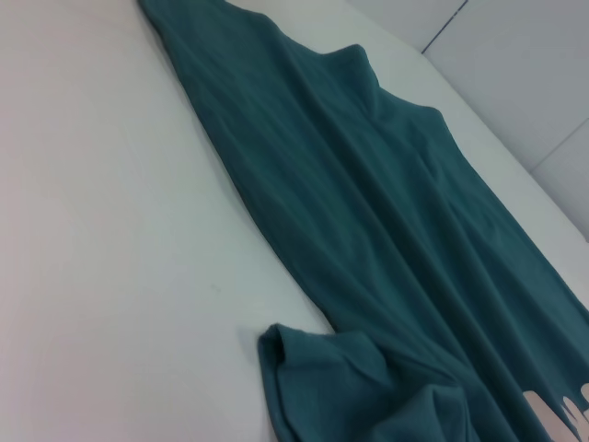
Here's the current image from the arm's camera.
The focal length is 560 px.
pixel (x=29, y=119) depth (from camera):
25.8 centimeters
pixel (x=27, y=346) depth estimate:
17.8 centimeters
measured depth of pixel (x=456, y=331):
36.2 centimeters
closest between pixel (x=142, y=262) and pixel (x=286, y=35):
pixel (x=142, y=262)
